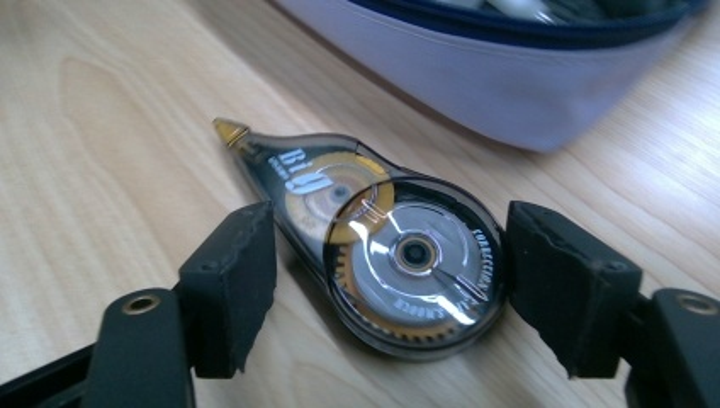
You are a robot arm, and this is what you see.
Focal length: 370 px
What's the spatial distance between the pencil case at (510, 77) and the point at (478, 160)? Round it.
3 centimetres
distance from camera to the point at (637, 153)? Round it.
13 centimetres
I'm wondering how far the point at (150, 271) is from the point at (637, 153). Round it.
17 centimetres
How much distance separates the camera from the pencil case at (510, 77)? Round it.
10 centimetres
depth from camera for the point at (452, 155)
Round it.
13 centimetres
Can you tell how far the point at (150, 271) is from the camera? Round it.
11 centimetres
